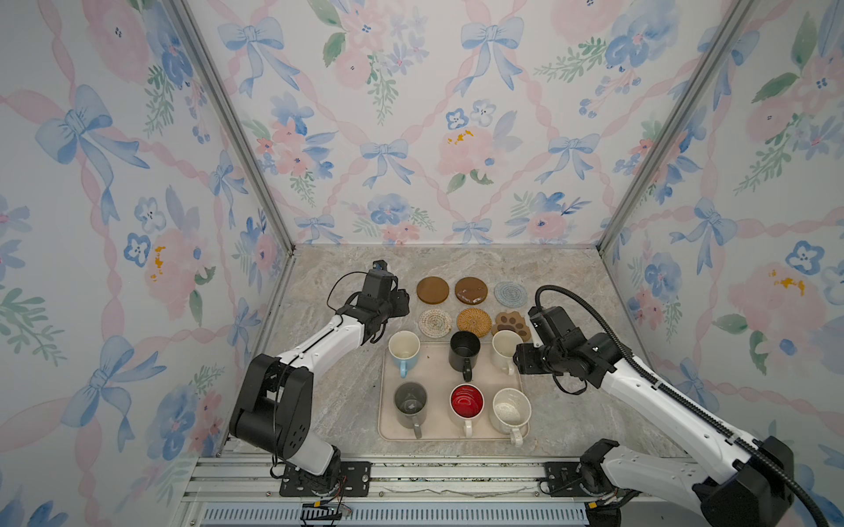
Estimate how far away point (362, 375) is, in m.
0.918
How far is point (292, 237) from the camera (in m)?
1.230
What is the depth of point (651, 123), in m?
0.914
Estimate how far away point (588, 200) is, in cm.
111.9
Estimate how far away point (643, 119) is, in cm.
90.5
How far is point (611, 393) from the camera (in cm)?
52.9
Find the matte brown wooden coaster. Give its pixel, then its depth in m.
(432, 290), 1.104 m
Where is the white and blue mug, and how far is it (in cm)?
(404, 346), 87.9 cm
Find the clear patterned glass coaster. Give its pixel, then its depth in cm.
(435, 323), 101.3 cm
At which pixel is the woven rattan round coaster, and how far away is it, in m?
(476, 320), 1.027 m
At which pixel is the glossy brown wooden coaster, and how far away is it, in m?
(471, 291), 1.096 m
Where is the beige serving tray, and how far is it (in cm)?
(435, 401), 85.8 cm
